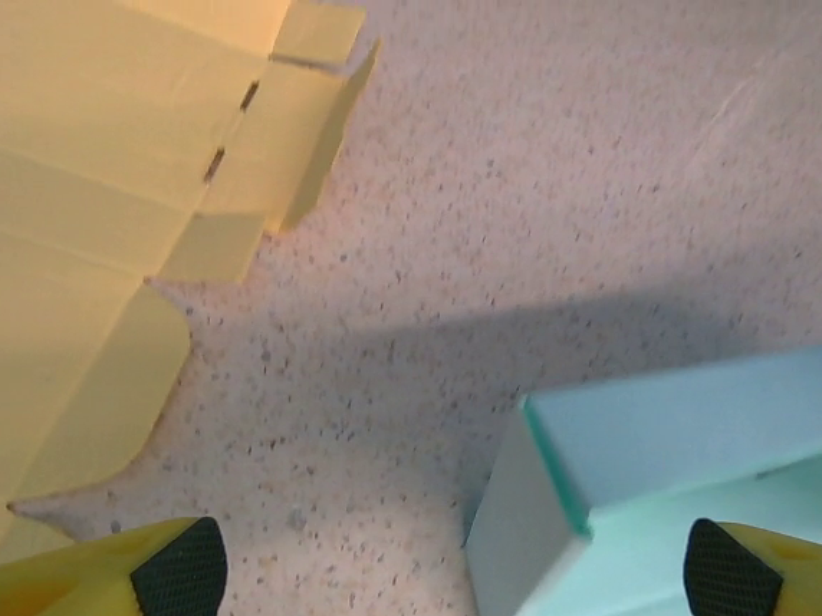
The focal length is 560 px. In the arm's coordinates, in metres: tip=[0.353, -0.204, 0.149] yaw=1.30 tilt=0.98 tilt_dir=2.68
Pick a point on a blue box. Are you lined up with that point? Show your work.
Blue box: pixel (677, 445)
Spot straight below the gripper: (360, 594)
Gap right in the image ~ 0.069 m
Gap up in the image ~ 0.033 m
Image right, in the arm's axes = (cos(yaw), sin(yaw)) = (cos(1.30), sin(1.30)) = (0.267, 0.964)
Image up, in the arm's axes = (-sin(yaw), cos(yaw)) = (-0.964, 0.267)
Move = gap right * image right + gap up * image up = 0.069 * (0.267, 0.964) + 0.033 * (-0.964, 0.267) = (-0.013, 0.075) m
Target = tip + move = (0.353, -0.204) + (-0.013, 0.075) = (0.340, -0.129) m
Length of the move = sqrt((-0.013)**2 + 0.075**2) = 0.076 m
Lined up (within 0.02 m)? 0.076 >= 0.02, so no
